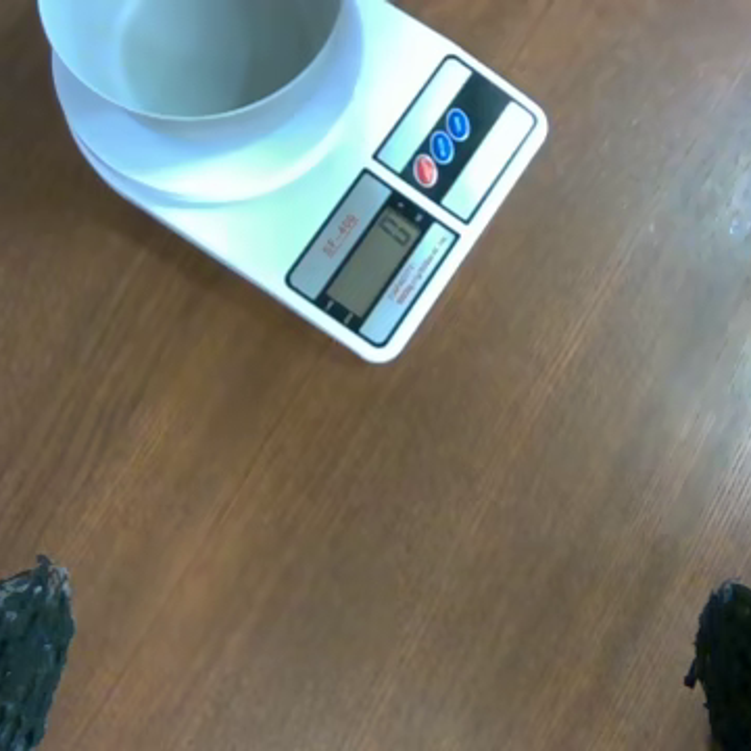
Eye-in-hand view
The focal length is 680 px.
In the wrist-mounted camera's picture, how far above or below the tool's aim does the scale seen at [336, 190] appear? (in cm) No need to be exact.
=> 1 centimeter up
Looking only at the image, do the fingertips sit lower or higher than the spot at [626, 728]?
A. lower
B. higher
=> B
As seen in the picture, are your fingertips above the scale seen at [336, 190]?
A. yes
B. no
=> B
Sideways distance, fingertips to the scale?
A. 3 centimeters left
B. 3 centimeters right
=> A
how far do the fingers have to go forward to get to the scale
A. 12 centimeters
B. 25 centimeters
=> B
